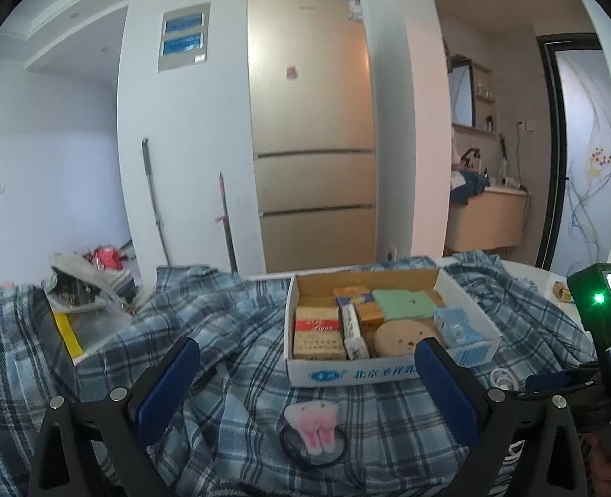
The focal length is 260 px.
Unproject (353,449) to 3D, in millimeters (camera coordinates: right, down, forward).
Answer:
(39, 163, 162)

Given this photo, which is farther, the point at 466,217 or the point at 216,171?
the point at 216,171

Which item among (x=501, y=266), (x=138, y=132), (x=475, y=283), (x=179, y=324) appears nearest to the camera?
(x=179, y=324)

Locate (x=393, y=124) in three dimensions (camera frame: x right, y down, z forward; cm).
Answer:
(50.2, -72.3, 131.8)

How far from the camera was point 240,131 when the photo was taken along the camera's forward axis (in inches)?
55.22

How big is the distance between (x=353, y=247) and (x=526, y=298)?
3.002 ft

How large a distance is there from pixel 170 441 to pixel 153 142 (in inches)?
65.68

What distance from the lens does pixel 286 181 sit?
1052 millimetres

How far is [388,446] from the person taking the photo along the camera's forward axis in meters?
0.160

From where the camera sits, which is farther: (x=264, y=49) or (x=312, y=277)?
(x=264, y=49)

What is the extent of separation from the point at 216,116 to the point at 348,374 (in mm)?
1558

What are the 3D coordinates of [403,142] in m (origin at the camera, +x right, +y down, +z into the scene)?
(0.529, -0.586, 1.262)

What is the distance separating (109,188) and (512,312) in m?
3.721

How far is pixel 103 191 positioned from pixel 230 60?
2.436 metres

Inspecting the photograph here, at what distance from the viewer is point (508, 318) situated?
289 mm

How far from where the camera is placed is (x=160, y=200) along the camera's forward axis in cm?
145.6

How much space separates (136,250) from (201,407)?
1718 millimetres

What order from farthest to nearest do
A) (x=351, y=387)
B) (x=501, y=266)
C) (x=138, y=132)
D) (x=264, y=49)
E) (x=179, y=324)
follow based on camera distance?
(x=138, y=132) > (x=264, y=49) > (x=501, y=266) > (x=179, y=324) > (x=351, y=387)

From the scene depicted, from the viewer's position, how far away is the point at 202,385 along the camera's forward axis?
22.3 centimetres

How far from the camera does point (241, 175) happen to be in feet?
4.913

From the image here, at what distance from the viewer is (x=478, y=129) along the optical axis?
5.064 ft

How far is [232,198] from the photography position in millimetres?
1535

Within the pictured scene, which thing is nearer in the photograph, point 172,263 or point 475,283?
point 475,283
